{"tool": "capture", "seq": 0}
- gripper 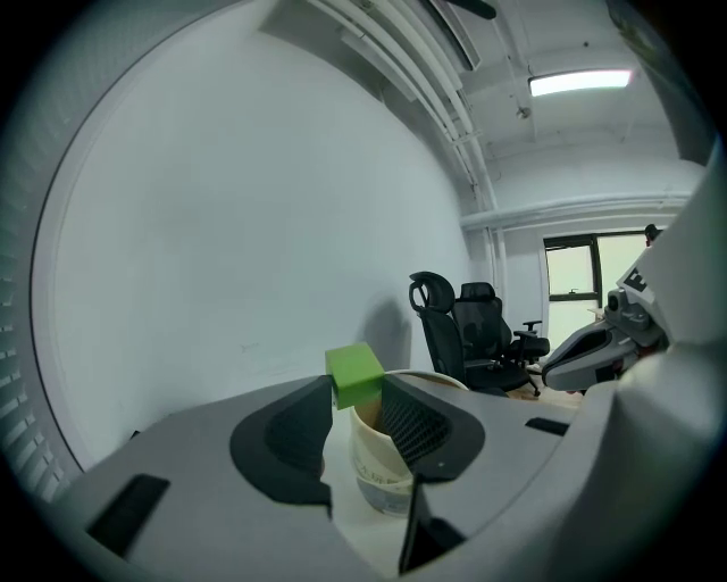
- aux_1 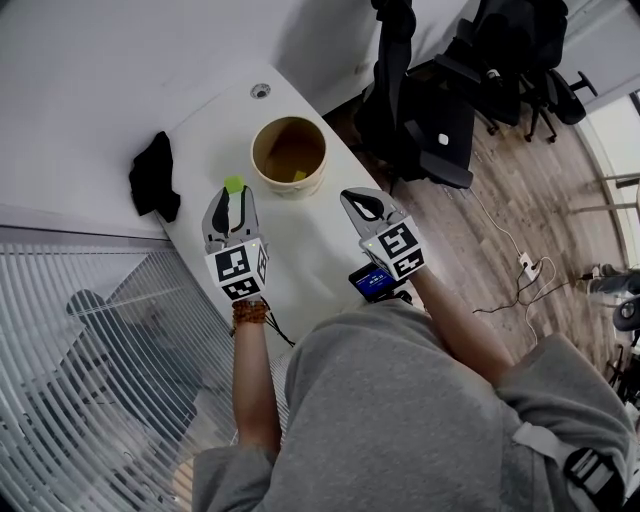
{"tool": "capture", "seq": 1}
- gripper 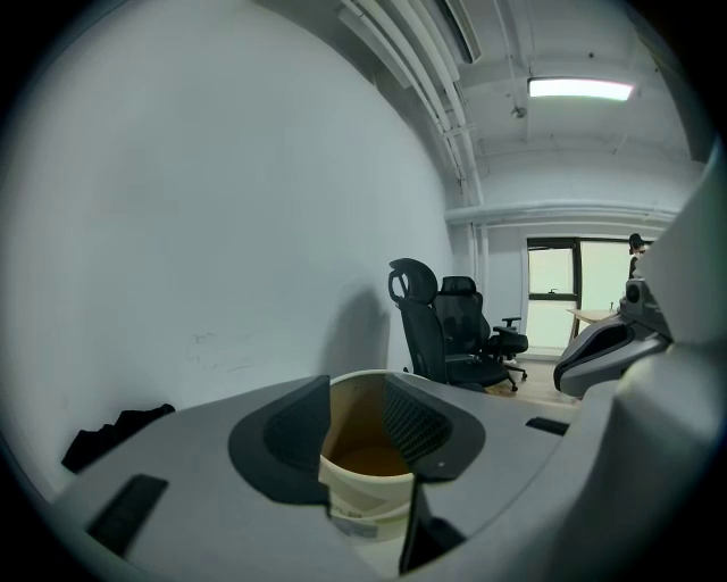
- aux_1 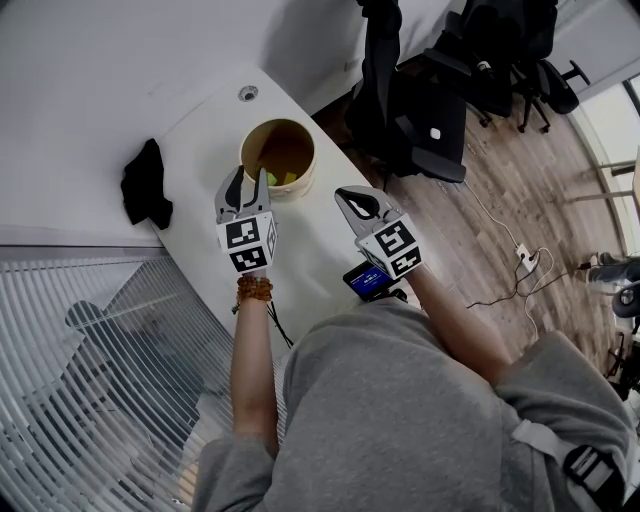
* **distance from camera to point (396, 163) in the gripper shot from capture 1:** 1071mm
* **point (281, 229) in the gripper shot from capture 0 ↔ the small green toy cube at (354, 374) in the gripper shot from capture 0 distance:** 507mm
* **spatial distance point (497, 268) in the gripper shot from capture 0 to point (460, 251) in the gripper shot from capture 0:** 891mm
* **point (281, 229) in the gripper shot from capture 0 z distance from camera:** 481mm
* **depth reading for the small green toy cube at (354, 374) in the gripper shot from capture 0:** 105mm
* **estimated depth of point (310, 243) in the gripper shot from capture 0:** 554mm
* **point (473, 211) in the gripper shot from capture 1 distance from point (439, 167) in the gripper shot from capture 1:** 880mm
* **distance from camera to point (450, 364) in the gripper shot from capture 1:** 1203mm
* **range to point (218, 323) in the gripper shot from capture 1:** 336mm
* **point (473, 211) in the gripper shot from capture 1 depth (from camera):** 2057mm
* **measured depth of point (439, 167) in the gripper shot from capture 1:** 2197mm
